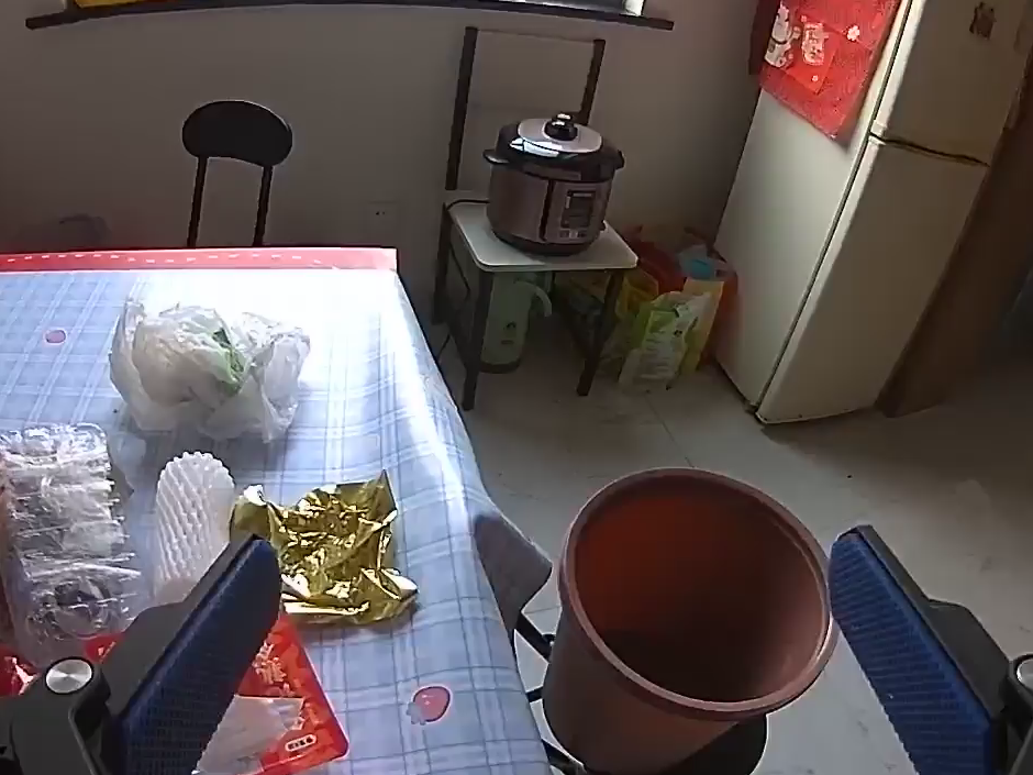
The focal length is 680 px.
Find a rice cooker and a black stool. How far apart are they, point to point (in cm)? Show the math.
Rice cooker: at (554, 166), depth ≈ 137.3 cm
Black stool: at (725, 762), depth ≈ 64.6 cm
Difference across the image ≈ 86.2 cm
Depth difference = 137.3 − 64.6 = 72.7 cm
Total distance = √(difference across the image² + depth difference²) = √(86.2² + 72.7²) = 112.8 cm
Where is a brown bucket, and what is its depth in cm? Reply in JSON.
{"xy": [695, 623], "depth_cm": 70.3}
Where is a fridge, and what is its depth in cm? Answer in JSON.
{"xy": [841, 231], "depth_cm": 147.4}
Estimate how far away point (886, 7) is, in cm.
123.0
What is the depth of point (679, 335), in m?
1.804
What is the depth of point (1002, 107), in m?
1.358
